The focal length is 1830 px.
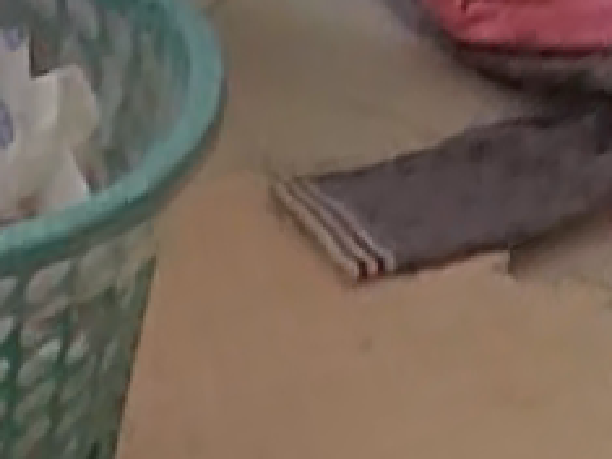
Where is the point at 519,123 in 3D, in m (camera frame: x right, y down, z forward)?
(0.133, -0.066, 1.150)

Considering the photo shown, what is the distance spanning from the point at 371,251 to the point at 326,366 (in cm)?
10.2

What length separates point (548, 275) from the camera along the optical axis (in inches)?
39.86

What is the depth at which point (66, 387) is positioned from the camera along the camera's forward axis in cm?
65.6

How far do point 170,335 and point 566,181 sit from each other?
0.32 meters

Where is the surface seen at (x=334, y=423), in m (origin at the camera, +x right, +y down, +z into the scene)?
(0.014, 0.093, 0.874)

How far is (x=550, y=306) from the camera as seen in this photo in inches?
39.01

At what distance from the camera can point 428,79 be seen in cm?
118.1

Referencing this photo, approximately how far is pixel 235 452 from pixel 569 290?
248 millimetres

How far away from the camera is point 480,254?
102.2 centimetres

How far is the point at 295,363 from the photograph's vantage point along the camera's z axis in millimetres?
897

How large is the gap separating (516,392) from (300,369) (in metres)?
0.11

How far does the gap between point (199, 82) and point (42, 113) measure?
0.13 m

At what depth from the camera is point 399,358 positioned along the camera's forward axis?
3.048 ft

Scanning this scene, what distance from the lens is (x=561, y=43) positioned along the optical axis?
3.921 feet

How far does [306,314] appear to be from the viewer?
93.4cm

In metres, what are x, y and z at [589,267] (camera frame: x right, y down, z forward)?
(0.158, 0.021, 1.026)
